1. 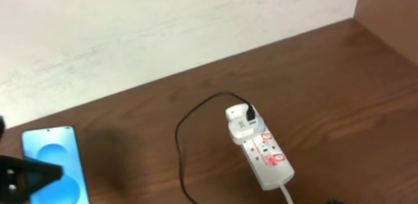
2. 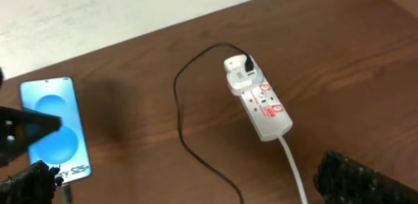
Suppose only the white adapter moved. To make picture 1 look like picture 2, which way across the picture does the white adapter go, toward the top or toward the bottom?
toward the top
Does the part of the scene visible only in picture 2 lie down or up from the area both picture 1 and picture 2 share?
down
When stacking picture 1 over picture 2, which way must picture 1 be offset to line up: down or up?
up
